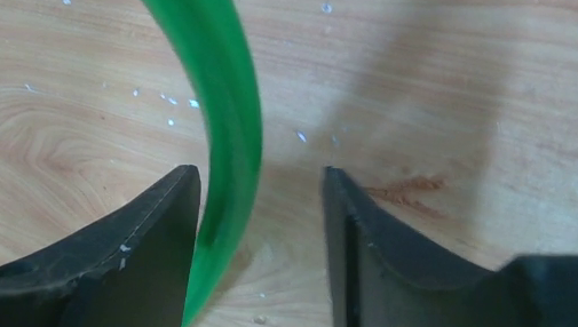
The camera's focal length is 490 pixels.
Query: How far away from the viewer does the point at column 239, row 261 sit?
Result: About 17.0 centimeters.
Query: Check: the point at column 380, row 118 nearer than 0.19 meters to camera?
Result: yep
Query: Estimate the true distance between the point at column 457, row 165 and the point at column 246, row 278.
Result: 7.9 centimeters or so.
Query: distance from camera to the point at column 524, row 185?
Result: About 13.5 centimeters.
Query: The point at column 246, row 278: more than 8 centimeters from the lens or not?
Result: yep
